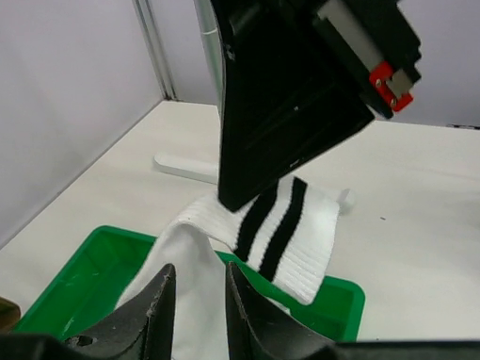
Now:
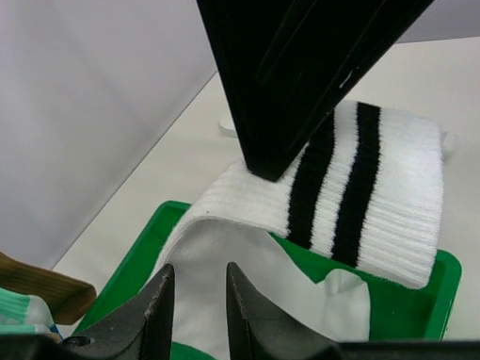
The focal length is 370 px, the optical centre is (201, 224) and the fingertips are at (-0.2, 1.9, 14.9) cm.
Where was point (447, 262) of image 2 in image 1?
[355, 291]
